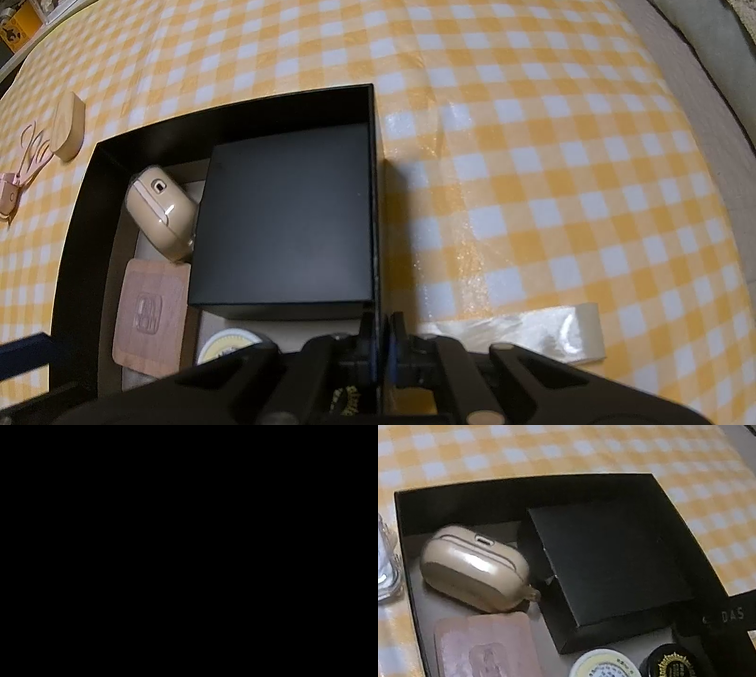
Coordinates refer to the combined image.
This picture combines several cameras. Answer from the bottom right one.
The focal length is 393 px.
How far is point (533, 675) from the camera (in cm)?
23.6
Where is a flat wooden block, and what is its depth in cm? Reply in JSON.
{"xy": [492, 673], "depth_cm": 23.2}
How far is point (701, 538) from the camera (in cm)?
35.3
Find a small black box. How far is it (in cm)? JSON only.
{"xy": [608, 569], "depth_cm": 25.7}
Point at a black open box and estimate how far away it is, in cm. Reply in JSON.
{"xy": [474, 488], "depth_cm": 25.3}
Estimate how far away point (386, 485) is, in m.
0.308
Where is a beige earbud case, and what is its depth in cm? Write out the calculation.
Pixel: (474, 569)
Opposite edges: (422, 548), (537, 596)
Apparent span = √((537 - 422)² + (596 - 548)²) = 125 px
True span ≈ 8.3 cm
Distance = focal length · true span / apparent span = 393 · 8.3 / 125 = 26.1 cm
